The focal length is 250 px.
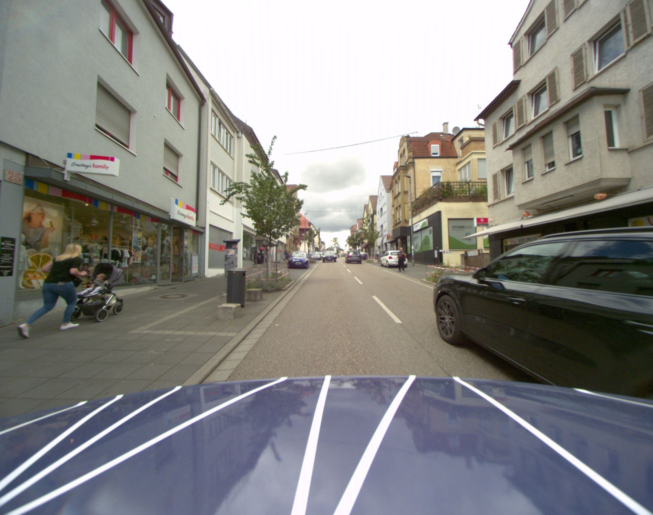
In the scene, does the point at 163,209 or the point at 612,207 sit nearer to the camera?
the point at 612,207

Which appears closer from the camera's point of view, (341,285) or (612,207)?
(612,207)

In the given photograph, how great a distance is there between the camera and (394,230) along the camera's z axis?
116 ft

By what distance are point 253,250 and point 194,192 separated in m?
9.07

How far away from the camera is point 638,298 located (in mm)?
1679

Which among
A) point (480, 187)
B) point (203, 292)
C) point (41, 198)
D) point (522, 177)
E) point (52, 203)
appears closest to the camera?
point (41, 198)

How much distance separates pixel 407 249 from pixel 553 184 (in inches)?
875

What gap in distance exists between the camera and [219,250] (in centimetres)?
1514

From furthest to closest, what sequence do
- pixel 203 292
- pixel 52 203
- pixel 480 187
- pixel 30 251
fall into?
pixel 480 187, pixel 203 292, pixel 52 203, pixel 30 251

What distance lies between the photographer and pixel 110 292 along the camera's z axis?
5509mm

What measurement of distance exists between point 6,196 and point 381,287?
36.5ft

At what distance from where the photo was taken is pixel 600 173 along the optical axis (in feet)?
24.4

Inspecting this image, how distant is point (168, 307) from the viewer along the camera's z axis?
7.19 meters

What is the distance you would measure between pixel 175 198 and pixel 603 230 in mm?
16220

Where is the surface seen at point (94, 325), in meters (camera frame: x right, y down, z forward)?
(-4.64, 1.36, 5.07)

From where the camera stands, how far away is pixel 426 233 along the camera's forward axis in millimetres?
23209

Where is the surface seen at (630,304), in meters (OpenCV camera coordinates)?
(2.04, 0.32, 1.66)

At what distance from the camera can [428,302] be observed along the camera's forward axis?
803cm

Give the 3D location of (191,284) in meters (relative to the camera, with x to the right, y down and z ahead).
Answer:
(-6.19, 1.25, 11.54)

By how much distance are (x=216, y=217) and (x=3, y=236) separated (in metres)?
9.76

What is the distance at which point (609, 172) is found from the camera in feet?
24.3

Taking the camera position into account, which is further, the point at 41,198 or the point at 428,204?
the point at 428,204

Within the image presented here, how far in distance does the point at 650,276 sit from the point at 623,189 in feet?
30.6
